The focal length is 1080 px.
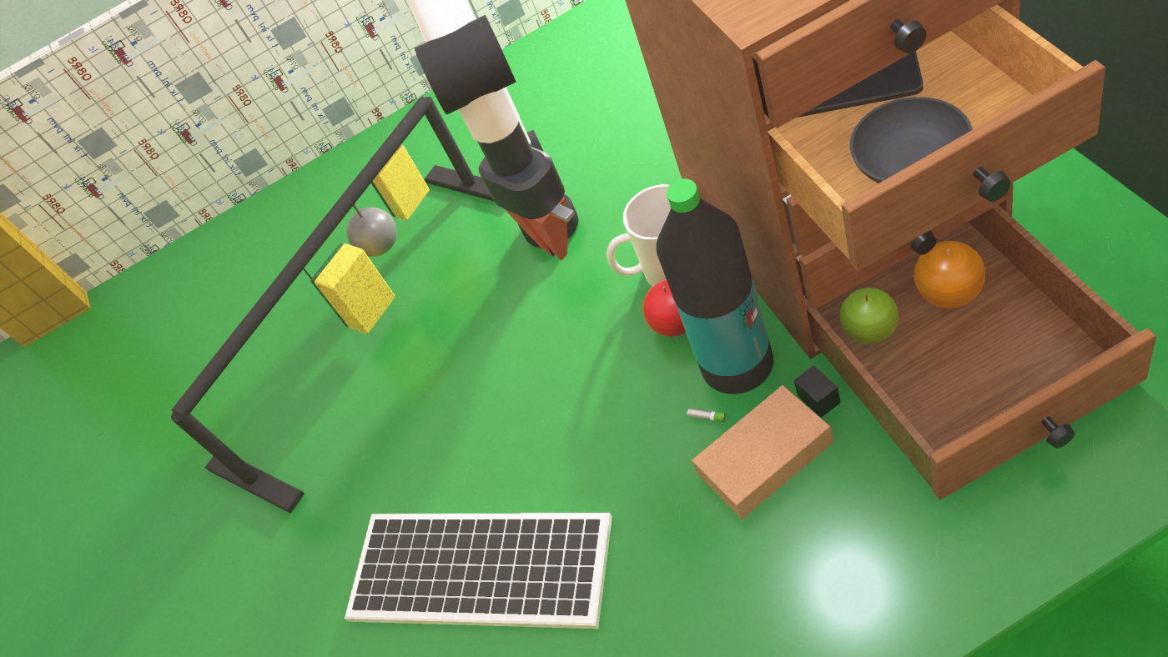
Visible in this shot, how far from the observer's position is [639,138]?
1563mm

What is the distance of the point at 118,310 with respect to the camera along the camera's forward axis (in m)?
1.68

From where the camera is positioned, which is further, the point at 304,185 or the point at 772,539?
the point at 304,185

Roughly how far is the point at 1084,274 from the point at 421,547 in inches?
32.29

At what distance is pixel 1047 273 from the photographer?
118.5 cm

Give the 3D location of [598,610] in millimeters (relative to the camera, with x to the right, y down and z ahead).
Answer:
(16, 302, 1155)

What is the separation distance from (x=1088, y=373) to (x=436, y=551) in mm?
721

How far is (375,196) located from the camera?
165.7 cm

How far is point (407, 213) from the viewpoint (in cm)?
149.8

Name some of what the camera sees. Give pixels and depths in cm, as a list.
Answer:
- keyboard (483, 569): 121.4 cm
- sponge (353, 288): 139.5 cm

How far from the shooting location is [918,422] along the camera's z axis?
117.1 centimetres

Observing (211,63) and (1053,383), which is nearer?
(1053,383)

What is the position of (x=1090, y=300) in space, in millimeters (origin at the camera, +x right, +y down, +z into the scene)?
(528, -29, 1127)

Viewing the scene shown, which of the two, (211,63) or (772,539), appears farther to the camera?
(211,63)

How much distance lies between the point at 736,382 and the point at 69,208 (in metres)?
1.04

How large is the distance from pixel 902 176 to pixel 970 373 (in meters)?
0.37

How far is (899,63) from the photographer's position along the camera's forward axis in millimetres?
1084

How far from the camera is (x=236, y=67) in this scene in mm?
1590
